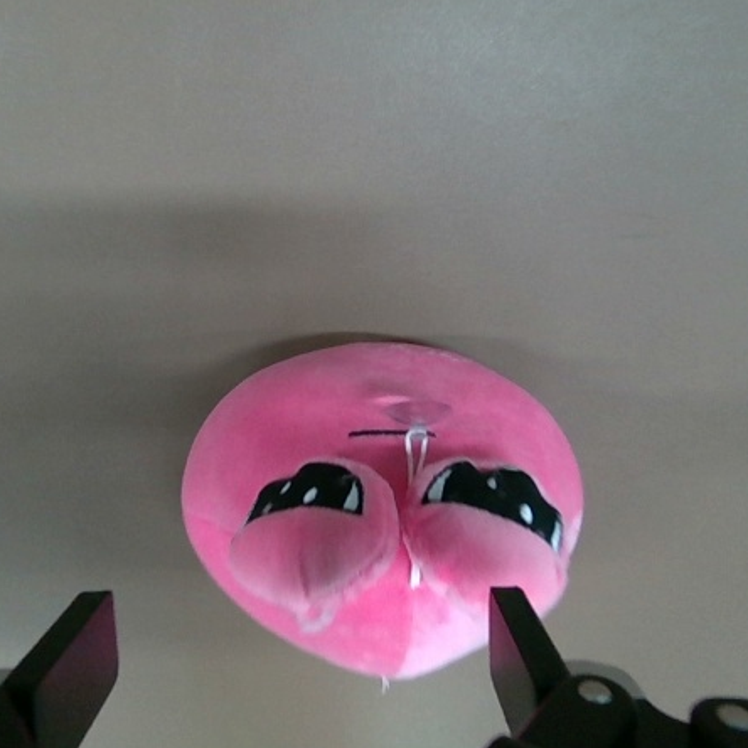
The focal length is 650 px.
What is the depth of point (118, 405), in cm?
37.9
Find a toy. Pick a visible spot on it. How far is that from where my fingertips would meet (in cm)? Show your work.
Where the fingertips would meet: pixel (303, 602), depth ≈ 16.4 cm
Toy: pixel (373, 484), depth ≈ 22.2 cm
Forward = object depth − fingertip depth = 22.2 − 16.4 = 5.8 cm
Right of the fingertips ≈ 2.0 cm
Down from the fingertips ≈ -1.9 cm
Total distance = √(forward² + right² + down²) = √(5.8² + 2.0² + (-1.9)²) = 6.4 cm
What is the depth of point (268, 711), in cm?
45.2
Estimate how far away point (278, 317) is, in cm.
35.9
